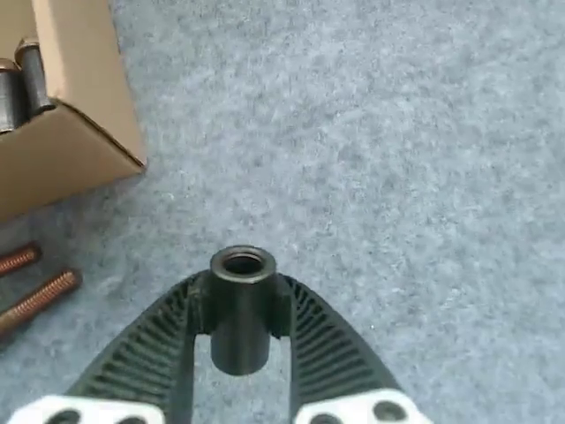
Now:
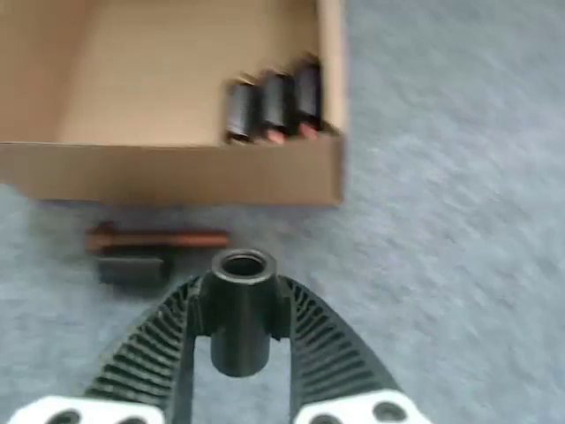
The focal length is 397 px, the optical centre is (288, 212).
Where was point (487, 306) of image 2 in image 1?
[314, 222]
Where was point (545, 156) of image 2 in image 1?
[337, 47]
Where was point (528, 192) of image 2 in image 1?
[328, 91]
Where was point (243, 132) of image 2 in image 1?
[9, 127]
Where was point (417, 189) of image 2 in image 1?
[219, 125]
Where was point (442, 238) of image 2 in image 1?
[256, 168]
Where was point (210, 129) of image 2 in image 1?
out of view
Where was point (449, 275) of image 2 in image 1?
[271, 204]
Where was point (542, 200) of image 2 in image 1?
[343, 95]
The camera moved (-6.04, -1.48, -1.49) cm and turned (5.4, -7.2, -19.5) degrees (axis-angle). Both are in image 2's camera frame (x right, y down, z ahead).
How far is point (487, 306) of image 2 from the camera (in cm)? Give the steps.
In image 1: (314, 222)
Lens distortion: small
Corrected for the turn = (314, 222) rotated by (-5.4, 7.2, 19.5) degrees = (353, 276)
Shift in x = 353 - 487 = -134 px
Pixels from centre = 353 - 288 = 65 px
Depth = (focal length * move right - pixels from centre * move ahead) / shift = (397 * (-6.04) - 65 * (-1.49)) / (-134) = (-2397.88 - (-96.85)) / (-134) = -2301.03 / (-134) = 17.2 cm
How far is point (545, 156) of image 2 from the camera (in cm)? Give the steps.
In image 1: (337, 47)
Lens distortion: small
Corrected for the turn = (337, 47) rotated by (-5.4, 7.2, 19.5) degrees = (432, 118)
Shift in x = 432 - 545 = -113 px
Pixels from centre = 432 - 288 = 144 px
Depth = (focal length * move right - pixels from centre * move ahead) / shift = (397 * (-6.04) - 144 * (-1.49)) / (-113) = (-2397.88 - (-214.56)) / (-113) = -2183.32 / (-113) = 19.3 cm
